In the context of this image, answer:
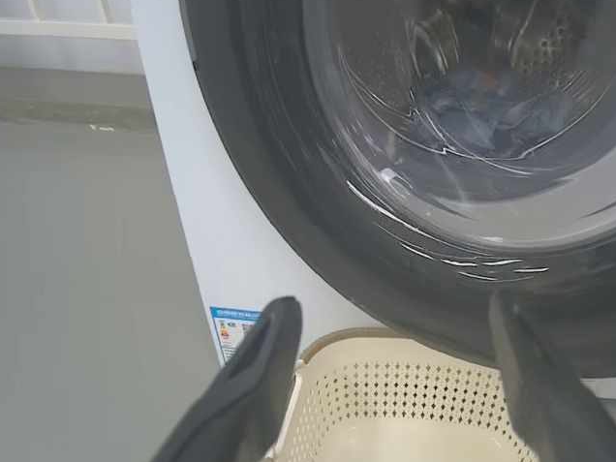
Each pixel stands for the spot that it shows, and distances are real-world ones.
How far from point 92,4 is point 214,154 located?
0.89 m

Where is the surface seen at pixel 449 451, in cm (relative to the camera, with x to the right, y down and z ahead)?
(16.4, 25.9, 53.0)

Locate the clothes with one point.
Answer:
[487, 111]

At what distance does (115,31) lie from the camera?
3.775 ft

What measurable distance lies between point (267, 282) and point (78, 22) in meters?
0.95

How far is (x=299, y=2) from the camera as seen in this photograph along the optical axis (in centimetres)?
36.1

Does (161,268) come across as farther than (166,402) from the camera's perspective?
Yes

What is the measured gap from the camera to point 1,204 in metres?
0.99

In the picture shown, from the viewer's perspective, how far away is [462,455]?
0.52 m

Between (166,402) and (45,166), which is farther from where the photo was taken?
(45,166)

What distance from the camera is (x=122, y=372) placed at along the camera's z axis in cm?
67.1

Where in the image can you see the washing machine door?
(566, 126)

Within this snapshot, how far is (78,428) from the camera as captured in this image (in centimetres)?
61.0

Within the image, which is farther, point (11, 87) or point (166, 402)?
point (11, 87)

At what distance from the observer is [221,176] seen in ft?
1.53

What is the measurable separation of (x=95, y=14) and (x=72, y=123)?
274mm

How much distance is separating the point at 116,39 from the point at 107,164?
0.33 m

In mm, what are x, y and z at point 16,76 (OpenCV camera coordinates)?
(-721, -391, 1323)

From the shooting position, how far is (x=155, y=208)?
3.149 feet
